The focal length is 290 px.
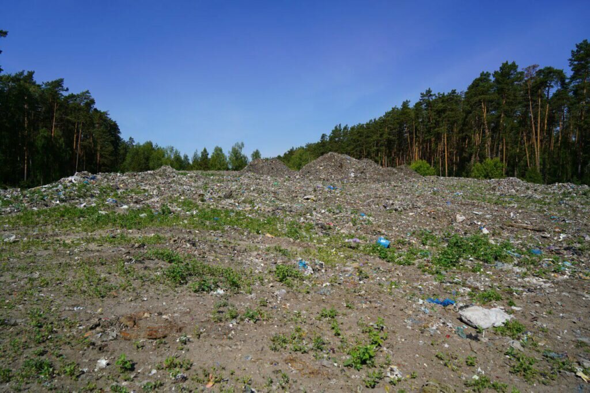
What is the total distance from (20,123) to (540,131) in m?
44.3

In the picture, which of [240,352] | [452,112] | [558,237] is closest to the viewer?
[240,352]

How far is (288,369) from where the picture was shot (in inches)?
122

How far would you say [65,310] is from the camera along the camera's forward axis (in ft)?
11.7

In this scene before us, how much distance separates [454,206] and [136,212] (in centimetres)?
1057

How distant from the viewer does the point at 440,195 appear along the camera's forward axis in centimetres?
1281

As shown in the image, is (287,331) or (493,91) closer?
(287,331)

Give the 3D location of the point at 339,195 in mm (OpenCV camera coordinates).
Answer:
(1834, -36, 12258)

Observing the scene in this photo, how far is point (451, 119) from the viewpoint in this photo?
32.0m

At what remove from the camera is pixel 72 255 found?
5.40m

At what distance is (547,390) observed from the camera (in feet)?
9.55

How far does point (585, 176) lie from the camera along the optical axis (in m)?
18.7

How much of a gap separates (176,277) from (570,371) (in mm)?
5171

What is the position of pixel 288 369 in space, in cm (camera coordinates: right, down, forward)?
(-7, 181, 309)

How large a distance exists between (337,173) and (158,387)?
17668mm

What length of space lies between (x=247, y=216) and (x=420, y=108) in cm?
3478

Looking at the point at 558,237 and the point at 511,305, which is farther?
the point at 558,237

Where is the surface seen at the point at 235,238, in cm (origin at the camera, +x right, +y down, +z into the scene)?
(-149, 105, 742)

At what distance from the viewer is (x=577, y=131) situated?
23.8 meters

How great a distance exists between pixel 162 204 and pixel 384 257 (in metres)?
7.06

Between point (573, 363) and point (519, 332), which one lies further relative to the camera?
point (519, 332)

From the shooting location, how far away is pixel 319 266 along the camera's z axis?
609cm

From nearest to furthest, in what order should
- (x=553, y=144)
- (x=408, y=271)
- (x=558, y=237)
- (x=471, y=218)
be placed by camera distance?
(x=408, y=271) → (x=558, y=237) → (x=471, y=218) → (x=553, y=144)
